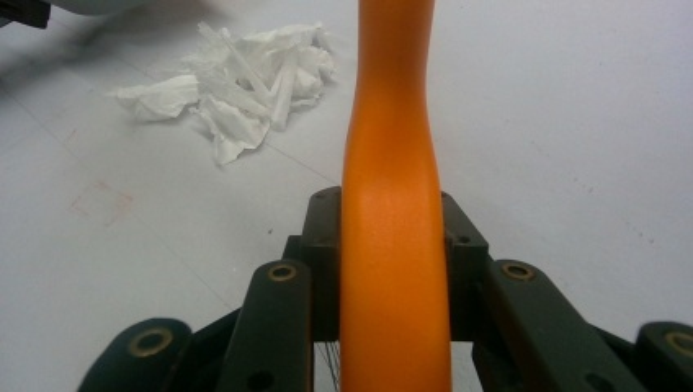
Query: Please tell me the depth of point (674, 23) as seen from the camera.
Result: About 0.24 metres.
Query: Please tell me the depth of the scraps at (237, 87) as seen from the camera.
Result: About 0.24 metres.
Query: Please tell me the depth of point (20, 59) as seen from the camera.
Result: About 0.38 metres.
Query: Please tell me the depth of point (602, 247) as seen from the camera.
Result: About 0.17 metres.
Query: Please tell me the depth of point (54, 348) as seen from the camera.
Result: About 0.19 metres.
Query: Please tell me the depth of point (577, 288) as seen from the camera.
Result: About 0.16 metres.
